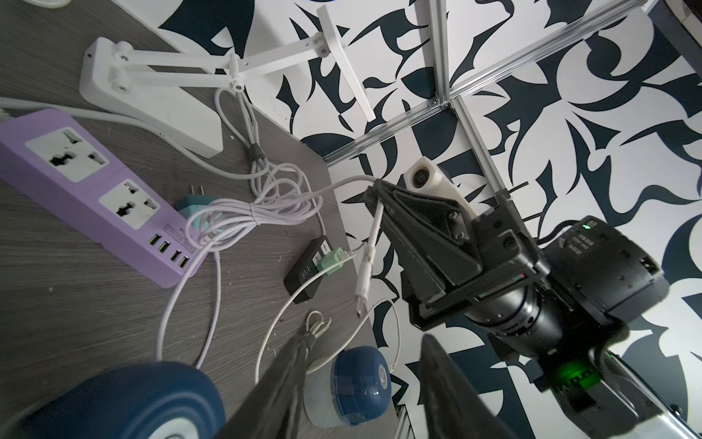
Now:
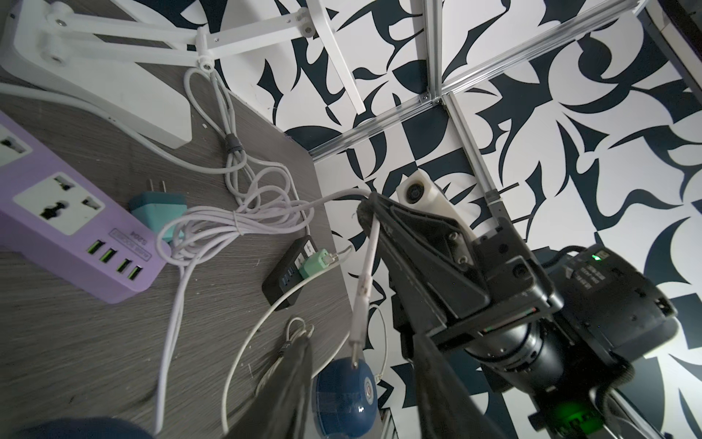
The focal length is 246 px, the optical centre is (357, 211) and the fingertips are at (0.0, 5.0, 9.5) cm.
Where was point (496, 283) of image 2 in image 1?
[488, 254]
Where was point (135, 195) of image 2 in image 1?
[180, 198]
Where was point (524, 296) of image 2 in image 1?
[511, 264]
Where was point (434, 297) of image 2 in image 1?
[433, 268]
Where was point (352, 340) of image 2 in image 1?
[357, 298]
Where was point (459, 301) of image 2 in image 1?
[455, 270]
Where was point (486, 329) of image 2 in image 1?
[481, 294]
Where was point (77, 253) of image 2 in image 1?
[142, 244]
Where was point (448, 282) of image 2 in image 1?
[445, 254]
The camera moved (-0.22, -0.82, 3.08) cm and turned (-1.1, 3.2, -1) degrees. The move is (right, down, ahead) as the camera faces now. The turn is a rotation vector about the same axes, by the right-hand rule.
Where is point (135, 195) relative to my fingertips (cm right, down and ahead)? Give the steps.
Match in image 1: (180, 198)
Lens distortion: small
With the camera's turn undone = (180, 198) rotated by (1.1, -3.2, 1) degrees = (158, 189)
Shift in x = 158 - 135 = 23 px
Pixels from centre = 158 - 357 = -199 px
Depth = (focal length · move right - pixels from centre · move ahead) / shift = (246 · (-0.22) - (-199) · 3.08) / 23 = (-54.12 - (-612.92)) / 23 = 558.8 / 23 = 24.3 cm
Right of the camera ≈ -22.0 cm
Down from the camera ≈ -1.4 cm
Offset = (right, down, depth) - fingertips = (-22.0, -1.4, 24.3) - (0.0, 5.0, 9.5) = (-22.0, -6.4, 14.8) cm
Between the fingers? no
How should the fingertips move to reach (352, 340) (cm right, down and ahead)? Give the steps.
Match in image 1: (357, 298)
Lens distortion: small
With the camera's turn undone = (357, 298) rotated by (1.1, -3.2, 1) degrees = (342, 293)
Shift in y = 293 - 340 = -47 px
Pixels from centre = 293 - 211 = 82 px
Depth = (focal length · move down - pixels from centre · move ahead) / shift = (246 · (-0.82) - 82 · 3.08) / (-47) = (-201.72 - 252.56) / (-47) = -454.28 / (-47) = 9.7 cm
Right of the camera ≈ -0.2 cm
Down from the camera ≈ 4.8 cm
Offset = (right, down, depth) - fingertips = (-0.2, 4.8, 9.7) - (0.0, 5.0, 9.5) = (-0.2, -0.2, 0.2) cm
Between the fingers? yes
